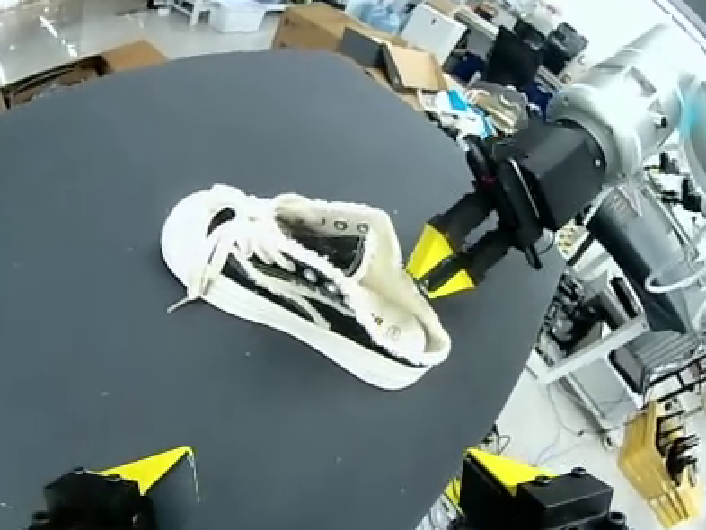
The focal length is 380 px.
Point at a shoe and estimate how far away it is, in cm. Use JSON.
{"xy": [300, 286], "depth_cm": 26.8}
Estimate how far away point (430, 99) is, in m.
1.29
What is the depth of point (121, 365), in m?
0.25
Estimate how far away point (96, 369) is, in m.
0.24
